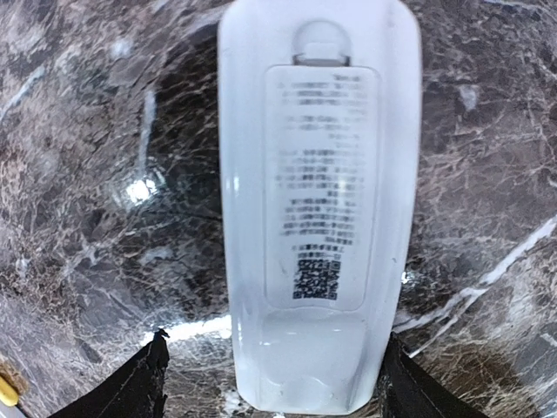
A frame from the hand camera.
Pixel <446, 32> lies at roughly 6.7cm from the camera.
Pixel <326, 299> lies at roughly 7.1cm from the camera.
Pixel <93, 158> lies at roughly 9.2cm from the camera.
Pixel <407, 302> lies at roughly 9.2cm from the camera.
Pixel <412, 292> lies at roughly 9.1cm from the camera.
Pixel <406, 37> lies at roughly 5.7cm from the camera.
